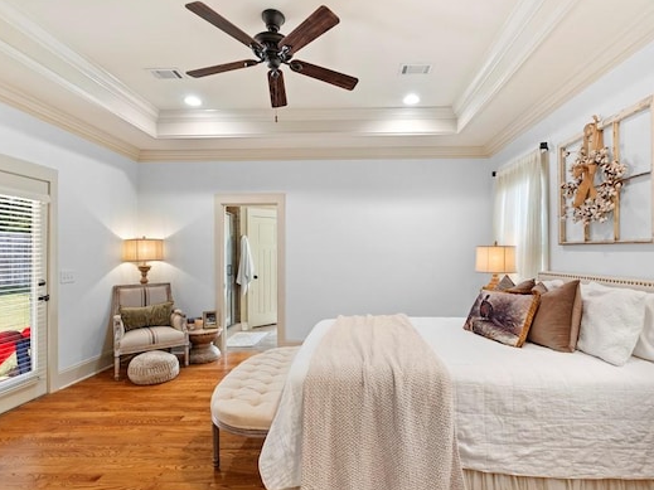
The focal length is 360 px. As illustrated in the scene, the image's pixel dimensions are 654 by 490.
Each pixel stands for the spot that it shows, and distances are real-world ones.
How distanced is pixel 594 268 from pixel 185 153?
4642mm

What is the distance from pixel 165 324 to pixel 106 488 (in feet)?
7.79

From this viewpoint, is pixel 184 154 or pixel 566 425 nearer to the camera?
pixel 566 425

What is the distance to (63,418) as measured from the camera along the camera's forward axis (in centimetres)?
299

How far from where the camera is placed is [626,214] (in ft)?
7.16

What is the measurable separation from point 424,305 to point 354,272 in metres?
0.99

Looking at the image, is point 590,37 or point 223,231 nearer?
point 590,37

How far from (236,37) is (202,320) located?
3.36 m

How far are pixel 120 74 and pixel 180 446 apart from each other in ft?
10.4

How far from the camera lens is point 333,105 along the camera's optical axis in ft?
13.1

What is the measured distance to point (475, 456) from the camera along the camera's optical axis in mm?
1630

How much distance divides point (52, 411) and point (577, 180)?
15.1 ft

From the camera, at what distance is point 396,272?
459 centimetres

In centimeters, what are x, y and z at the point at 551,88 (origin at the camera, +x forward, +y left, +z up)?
(289, -187, 130)

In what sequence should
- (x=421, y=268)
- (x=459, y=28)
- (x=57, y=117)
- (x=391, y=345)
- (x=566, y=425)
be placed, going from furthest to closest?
(x=421, y=268)
(x=57, y=117)
(x=459, y=28)
(x=391, y=345)
(x=566, y=425)

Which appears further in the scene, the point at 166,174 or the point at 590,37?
the point at 166,174

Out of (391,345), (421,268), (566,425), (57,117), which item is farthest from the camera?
(421,268)

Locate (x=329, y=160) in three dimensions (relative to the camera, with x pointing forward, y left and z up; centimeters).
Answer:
(471, -5, 109)

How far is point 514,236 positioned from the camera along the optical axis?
146 inches

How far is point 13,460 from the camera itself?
7.89 ft

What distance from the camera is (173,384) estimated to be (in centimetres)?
366

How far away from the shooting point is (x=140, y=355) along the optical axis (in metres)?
3.78

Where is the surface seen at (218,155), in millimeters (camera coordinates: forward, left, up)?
(4813, 1393, 1159)
